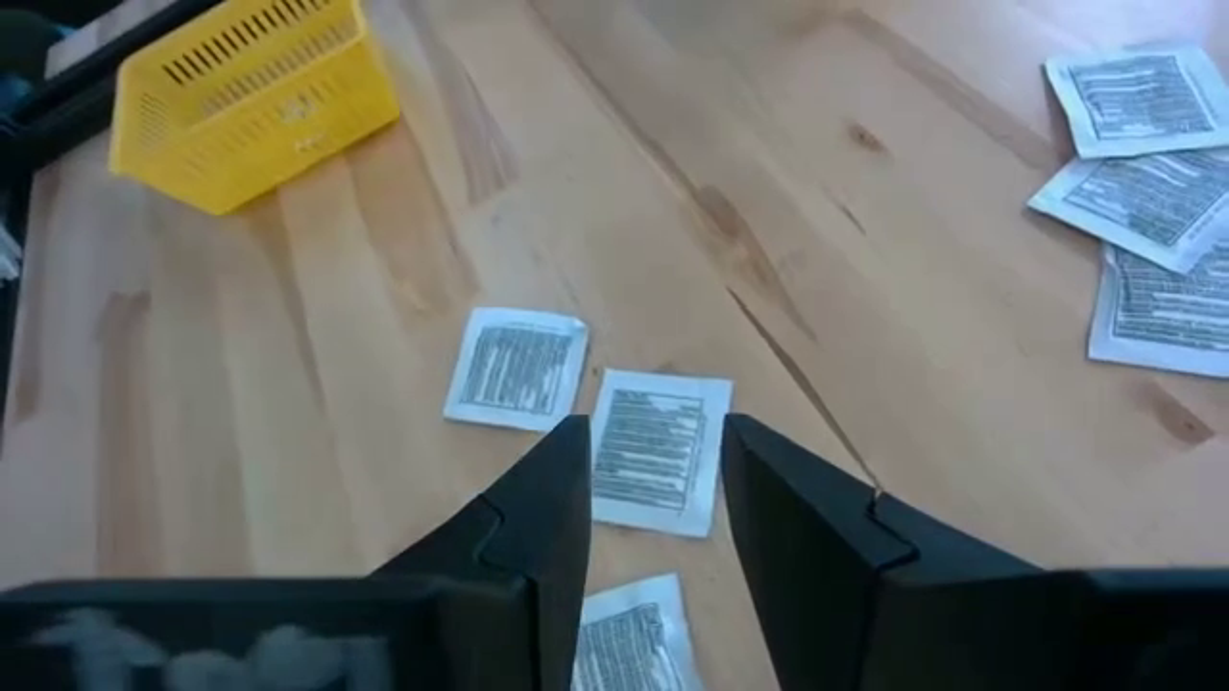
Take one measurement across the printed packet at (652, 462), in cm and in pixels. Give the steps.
Physical span: about 5.6 cm
Edge pixels: (642, 528), (667, 374)
Span in the image = sqrt((667 - 642)^2 + (528 - 374)^2) = 156 px
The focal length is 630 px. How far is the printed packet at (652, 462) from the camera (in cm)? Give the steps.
Depth = focal length * physical span / span in the image = 630 * 5.6 / 156 = 22.6 cm
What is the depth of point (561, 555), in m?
0.07
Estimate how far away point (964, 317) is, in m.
0.21
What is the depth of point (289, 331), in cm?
30.6
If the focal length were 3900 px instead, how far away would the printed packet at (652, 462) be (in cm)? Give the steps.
Depth = focal length * physical span / span in the image = 3900 * 5.6 / 156 = 140.0 cm
